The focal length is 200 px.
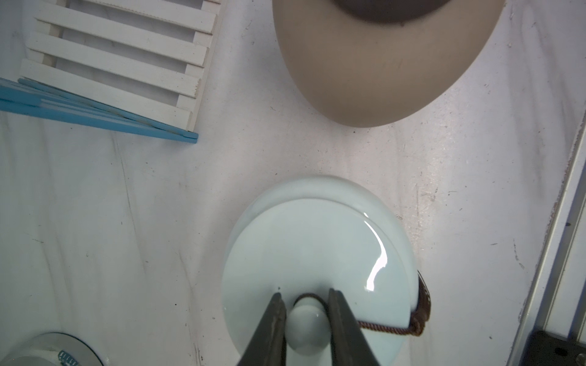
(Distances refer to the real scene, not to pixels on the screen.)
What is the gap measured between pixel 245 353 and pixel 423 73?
0.412 feet

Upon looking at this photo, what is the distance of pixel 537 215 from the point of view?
0.197 meters

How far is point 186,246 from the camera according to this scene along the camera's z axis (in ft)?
0.748

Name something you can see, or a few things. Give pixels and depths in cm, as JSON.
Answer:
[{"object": "pale-blue jar", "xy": [317, 247], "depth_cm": 9.1}, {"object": "tan-brown jar", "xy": [380, 73], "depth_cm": 9.7}]

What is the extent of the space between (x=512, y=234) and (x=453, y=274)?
67mm

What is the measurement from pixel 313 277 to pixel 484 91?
236 millimetres

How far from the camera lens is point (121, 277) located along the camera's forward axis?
0.236 m

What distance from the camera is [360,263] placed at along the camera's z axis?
0.296 ft

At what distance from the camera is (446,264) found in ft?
0.675

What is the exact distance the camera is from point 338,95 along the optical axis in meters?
0.113

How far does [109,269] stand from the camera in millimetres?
237

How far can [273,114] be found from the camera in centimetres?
21.6

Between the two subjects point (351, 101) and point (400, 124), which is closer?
point (351, 101)

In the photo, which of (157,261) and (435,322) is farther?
(157,261)

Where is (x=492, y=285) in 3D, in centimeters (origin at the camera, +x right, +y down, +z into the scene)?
(18.7, 9.4, 20.2)

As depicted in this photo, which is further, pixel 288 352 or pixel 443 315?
pixel 443 315

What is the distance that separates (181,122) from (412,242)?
260 millimetres

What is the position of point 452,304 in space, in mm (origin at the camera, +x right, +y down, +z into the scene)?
(150, 114, 206)
